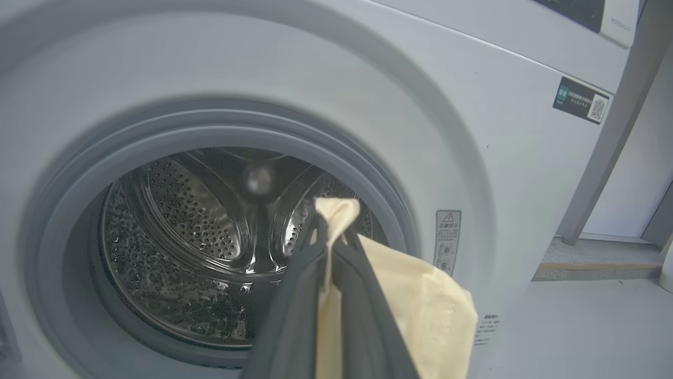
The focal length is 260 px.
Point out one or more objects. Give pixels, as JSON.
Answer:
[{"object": "cream cloth", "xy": [420, 305]}, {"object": "steel drum", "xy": [189, 247]}]

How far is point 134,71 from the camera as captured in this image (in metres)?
0.131

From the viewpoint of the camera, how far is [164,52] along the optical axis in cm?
13.1

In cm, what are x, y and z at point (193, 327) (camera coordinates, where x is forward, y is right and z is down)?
(34.2, -19.0, 19.7)

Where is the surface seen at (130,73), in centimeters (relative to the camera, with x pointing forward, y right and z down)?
(13.1, -10.6, -5.7)

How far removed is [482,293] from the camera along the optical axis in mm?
248

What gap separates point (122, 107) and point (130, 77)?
16 millimetres

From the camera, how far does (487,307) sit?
254mm

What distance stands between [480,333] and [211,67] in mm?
337

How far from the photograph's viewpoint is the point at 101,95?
0.430 feet

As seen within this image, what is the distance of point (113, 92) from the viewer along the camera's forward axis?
0.132m

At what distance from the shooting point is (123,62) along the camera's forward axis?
0.129 metres

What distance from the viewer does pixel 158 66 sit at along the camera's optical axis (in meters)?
0.132
